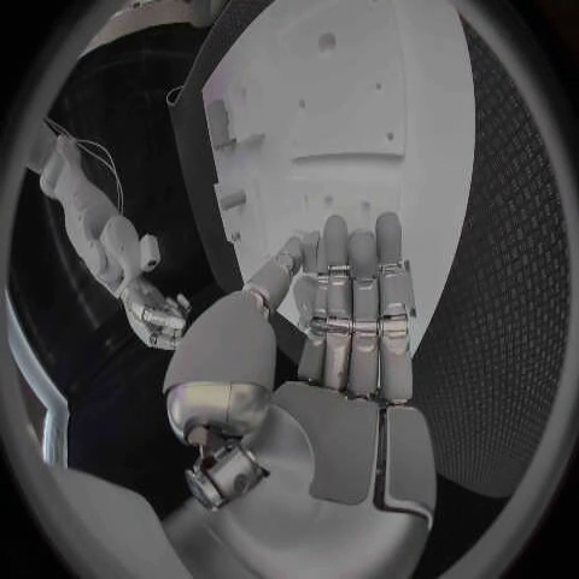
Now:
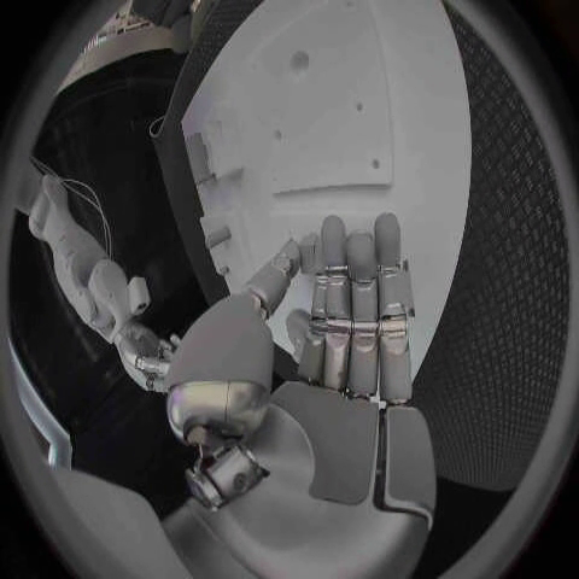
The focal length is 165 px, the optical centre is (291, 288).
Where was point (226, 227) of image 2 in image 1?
[241, 191]
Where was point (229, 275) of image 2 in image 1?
[239, 243]
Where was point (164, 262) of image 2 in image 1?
[172, 231]
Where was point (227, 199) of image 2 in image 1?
[244, 165]
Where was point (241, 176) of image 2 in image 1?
[262, 142]
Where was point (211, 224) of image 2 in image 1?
[227, 188]
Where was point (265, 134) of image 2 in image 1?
[289, 103]
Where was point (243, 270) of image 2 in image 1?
[254, 237]
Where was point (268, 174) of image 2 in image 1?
[289, 140]
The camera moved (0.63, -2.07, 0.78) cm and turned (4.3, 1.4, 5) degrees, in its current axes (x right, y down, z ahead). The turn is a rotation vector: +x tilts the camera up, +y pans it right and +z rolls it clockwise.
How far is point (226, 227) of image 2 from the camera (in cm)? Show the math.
Match in image 1: (241, 191)
Lens distortion: too large to triangulate
Depth ≈ 21.8 cm
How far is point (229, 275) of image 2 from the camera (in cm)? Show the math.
Match in image 1: (239, 243)
Lens distortion: too large to triangulate
Depth ≈ 29.3 cm
